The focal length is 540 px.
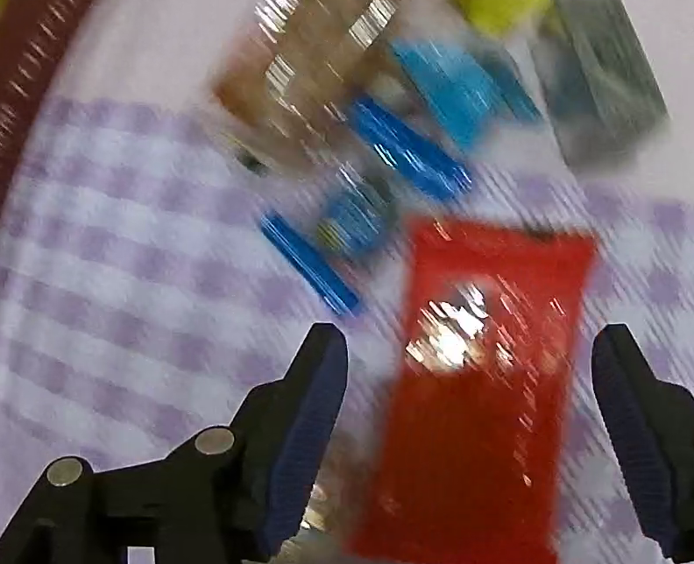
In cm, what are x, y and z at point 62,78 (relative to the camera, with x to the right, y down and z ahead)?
(-14.3, -8.9, 22.3)

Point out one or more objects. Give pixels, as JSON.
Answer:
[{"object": "red packet", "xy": [481, 408]}]

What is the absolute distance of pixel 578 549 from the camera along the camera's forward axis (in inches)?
6.08

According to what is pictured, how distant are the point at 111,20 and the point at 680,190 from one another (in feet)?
0.87

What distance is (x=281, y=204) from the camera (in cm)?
19.2

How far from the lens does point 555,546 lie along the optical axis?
6.15 inches

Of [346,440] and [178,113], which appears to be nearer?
[346,440]

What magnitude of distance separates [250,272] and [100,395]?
0.252 feet

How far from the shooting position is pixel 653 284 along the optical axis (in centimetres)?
16.6

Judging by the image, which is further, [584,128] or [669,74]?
[669,74]

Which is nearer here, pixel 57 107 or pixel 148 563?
pixel 148 563

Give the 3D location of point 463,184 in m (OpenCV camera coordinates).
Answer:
(0.040, -0.033, 0.181)

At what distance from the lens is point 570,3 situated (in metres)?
0.15

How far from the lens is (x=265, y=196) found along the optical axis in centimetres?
19.3

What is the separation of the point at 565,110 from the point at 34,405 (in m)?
0.23

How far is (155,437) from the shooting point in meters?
0.18

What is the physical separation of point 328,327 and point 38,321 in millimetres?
148

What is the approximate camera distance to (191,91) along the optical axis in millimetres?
207
